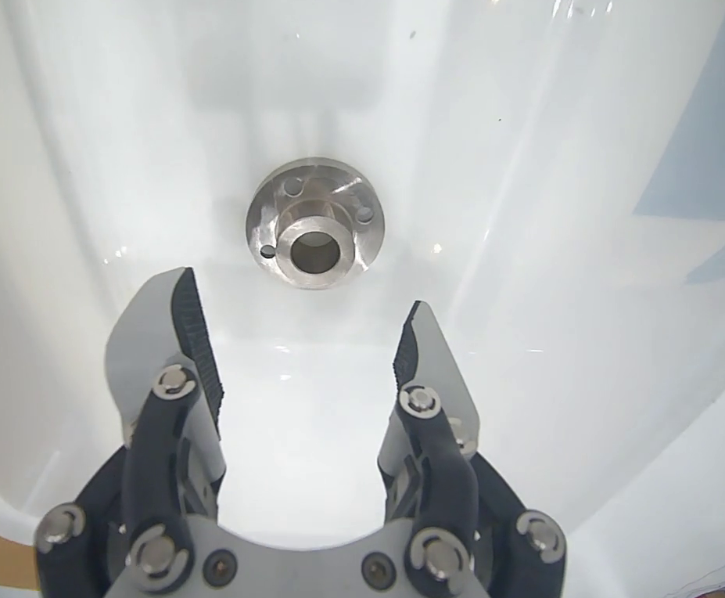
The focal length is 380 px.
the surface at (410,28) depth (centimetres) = 12.2
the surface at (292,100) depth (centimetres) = 12.8
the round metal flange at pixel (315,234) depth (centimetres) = 13.8
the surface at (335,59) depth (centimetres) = 12.4
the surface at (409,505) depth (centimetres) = 7.5
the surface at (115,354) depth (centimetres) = 8.8
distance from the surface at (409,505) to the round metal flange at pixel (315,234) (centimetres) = 9.4
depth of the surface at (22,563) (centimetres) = 24.8
